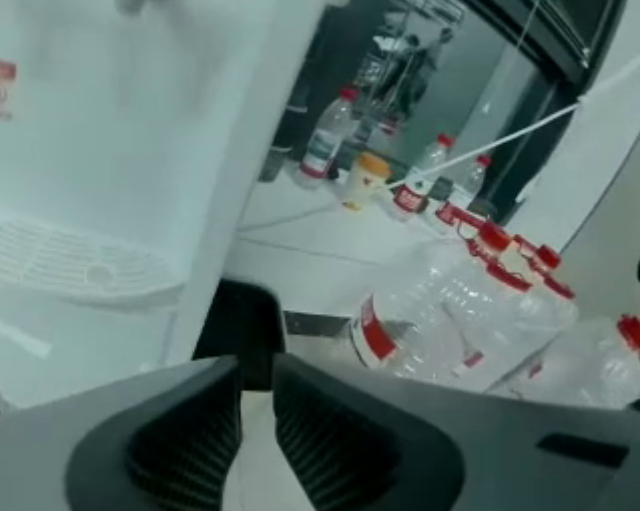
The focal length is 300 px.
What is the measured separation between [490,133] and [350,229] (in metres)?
0.958

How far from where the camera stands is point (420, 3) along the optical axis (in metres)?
0.722

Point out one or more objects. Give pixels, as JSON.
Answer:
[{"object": "water dispenser", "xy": [105, 69]}]

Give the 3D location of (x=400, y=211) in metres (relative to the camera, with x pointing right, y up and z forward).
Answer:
(0.193, 0.102, 0.728)

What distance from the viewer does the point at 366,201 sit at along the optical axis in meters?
0.659

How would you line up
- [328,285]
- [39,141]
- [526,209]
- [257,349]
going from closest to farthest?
[39,141]
[257,349]
[328,285]
[526,209]

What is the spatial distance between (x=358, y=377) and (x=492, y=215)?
1358mm

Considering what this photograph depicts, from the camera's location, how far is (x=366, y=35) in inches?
24.01

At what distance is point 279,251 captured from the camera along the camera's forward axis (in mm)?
614

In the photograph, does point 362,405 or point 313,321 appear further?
point 313,321

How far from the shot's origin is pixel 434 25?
795 millimetres

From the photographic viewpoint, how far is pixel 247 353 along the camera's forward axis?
55.2cm

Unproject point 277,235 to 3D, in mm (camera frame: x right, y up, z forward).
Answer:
(-82, 39, 592)

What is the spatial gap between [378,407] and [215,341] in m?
0.525

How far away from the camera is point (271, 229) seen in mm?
582

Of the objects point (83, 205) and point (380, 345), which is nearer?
point (83, 205)

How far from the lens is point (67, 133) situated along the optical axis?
0.490 feet

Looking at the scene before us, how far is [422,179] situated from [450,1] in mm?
604
